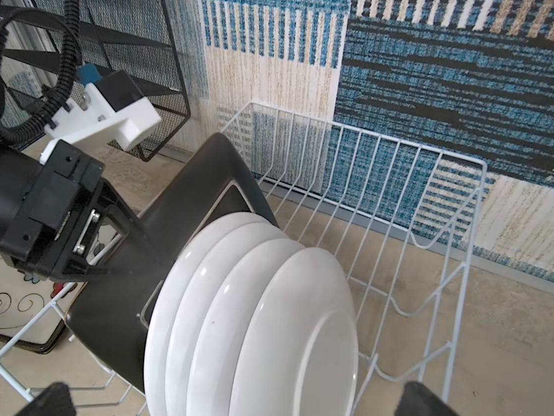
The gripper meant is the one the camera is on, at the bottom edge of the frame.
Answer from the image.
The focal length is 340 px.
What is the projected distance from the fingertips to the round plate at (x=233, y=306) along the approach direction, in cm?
Estimated 10.1 centimetres.

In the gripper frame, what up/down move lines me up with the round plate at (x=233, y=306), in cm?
It's 5.4 centimetres down in the gripper's frame.

